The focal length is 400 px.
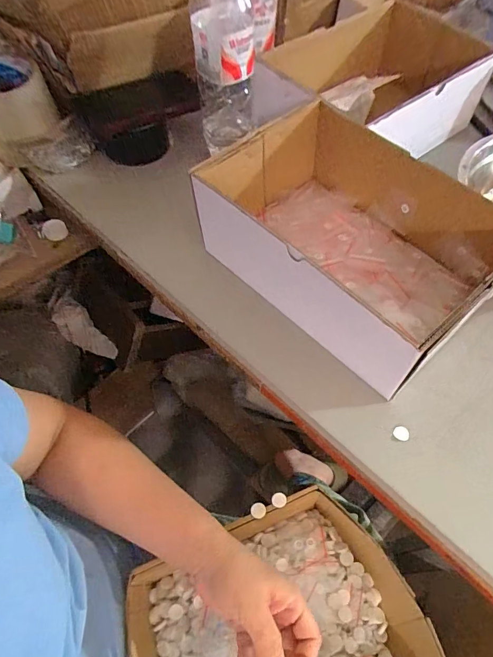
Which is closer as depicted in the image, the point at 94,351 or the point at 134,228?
the point at 134,228

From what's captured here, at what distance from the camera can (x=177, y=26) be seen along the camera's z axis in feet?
1.876

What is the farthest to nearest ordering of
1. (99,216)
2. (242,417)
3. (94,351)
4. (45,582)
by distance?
1. (242,417)
2. (94,351)
3. (99,216)
4. (45,582)

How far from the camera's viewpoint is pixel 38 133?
57.9 centimetres

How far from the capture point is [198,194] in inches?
17.06

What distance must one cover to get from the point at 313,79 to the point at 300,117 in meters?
0.243

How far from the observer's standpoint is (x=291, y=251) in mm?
369

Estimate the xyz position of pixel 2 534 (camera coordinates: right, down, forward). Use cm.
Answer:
(-16.5, 14.2, 26.7)

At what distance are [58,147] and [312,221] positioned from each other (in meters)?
0.352

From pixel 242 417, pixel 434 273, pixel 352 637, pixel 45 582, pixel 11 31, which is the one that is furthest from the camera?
pixel 242 417

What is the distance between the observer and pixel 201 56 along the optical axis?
1.674 ft

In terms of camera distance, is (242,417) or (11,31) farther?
(242,417)

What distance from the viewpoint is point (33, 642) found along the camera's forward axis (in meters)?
0.254

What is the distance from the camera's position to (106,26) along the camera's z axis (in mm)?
554

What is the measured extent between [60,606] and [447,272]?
0.502 metres

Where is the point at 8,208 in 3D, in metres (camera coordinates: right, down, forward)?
(-0.329, -0.161, 0.616)

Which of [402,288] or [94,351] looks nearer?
[402,288]

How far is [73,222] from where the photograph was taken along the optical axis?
66.1 centimetres

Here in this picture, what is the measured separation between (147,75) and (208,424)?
78.8 cm

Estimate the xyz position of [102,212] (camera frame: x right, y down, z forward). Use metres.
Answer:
(-0.215, -0.169, 0.657)

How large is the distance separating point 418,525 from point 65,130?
64.2cm

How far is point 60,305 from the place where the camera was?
35.34 inches

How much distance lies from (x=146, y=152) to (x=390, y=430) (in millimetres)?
504
